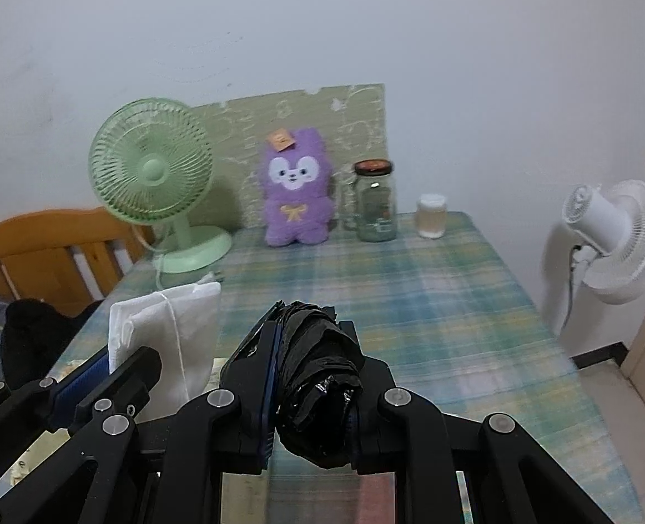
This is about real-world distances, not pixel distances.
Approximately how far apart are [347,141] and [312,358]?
61.8cm

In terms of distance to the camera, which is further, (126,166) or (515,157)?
(515,157)

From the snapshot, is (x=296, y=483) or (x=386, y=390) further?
(x=296, y=483)

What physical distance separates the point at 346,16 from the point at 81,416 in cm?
68.9

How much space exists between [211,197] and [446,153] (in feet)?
1.686

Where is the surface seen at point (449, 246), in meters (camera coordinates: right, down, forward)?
(0.229, -0.026, 0.584)

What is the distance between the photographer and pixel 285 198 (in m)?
0.612

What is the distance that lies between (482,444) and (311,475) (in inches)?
9.91

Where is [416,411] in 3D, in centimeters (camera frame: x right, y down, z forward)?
(2.3, 3.6, 7.5)

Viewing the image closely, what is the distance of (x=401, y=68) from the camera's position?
0.575 meters

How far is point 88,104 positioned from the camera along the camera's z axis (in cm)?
58.8

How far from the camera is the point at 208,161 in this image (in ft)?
1.725

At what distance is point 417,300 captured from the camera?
46.9 centimetres

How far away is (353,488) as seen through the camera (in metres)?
0.250

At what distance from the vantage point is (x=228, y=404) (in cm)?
7.5

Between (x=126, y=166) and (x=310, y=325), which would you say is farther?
(x=126, y=166)

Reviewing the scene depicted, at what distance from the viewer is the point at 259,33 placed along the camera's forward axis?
21.29 inches

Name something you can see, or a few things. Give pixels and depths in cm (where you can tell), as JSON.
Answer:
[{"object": "pink card", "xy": [373, 514], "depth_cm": 21.8}, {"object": "plaid-covered table", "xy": [421, 296], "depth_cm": 47.6}, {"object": "white floor fan", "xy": [612, 236]}, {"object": "crumpled black plastic bag", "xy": [320, 390], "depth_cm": 8.5}]
